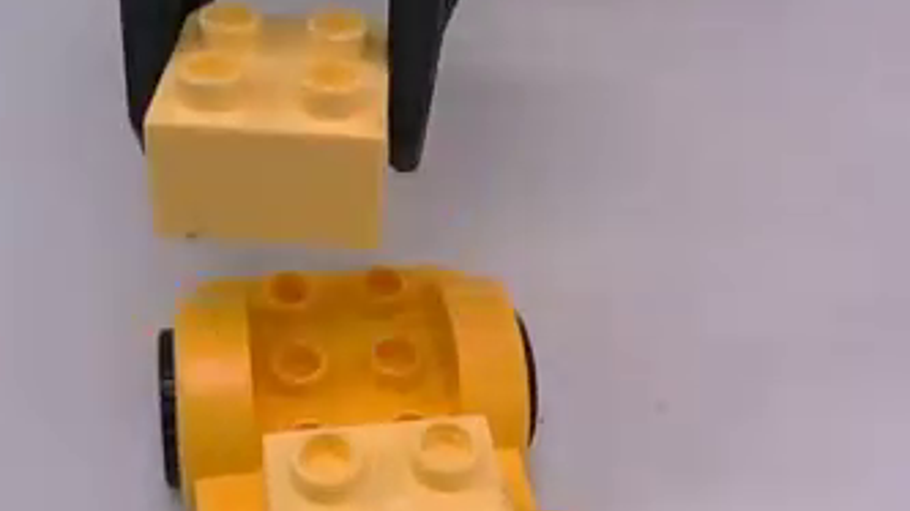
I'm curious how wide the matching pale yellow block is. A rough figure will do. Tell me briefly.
The matching pale yellow block measures 3 cm across.

